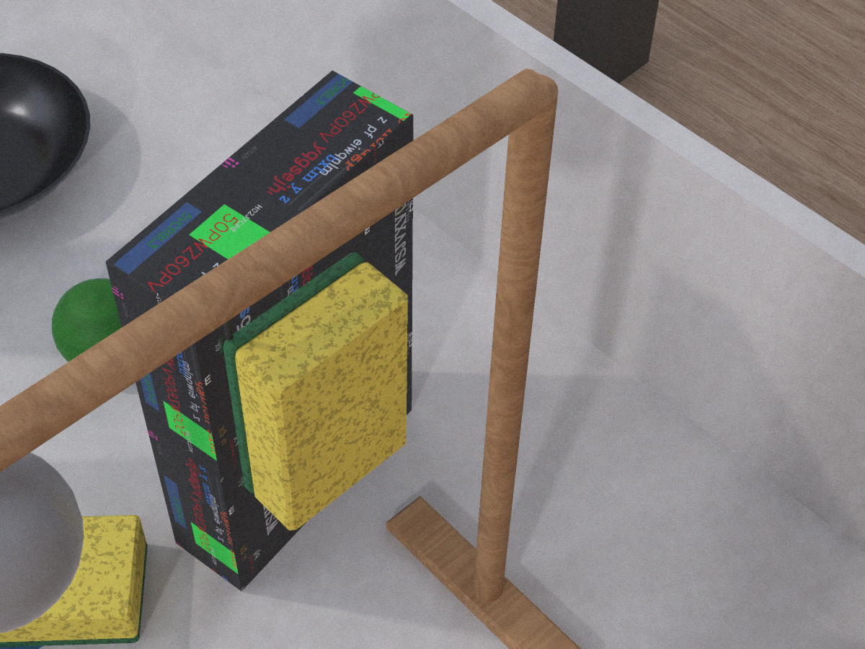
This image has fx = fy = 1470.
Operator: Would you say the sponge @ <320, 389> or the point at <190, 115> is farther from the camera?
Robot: the point at <190, 115>
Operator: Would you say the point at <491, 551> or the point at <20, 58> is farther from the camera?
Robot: the point at <20, 58>
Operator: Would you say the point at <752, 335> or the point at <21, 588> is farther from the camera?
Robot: the point at <752, 335>
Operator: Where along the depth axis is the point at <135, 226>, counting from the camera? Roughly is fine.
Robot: about 1.12 m
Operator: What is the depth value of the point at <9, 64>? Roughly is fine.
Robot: about 1.18 m
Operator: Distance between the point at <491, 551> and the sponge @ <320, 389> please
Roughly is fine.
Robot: about 0.35 m
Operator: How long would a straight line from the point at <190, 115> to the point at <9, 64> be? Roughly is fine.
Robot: about 0.15 m
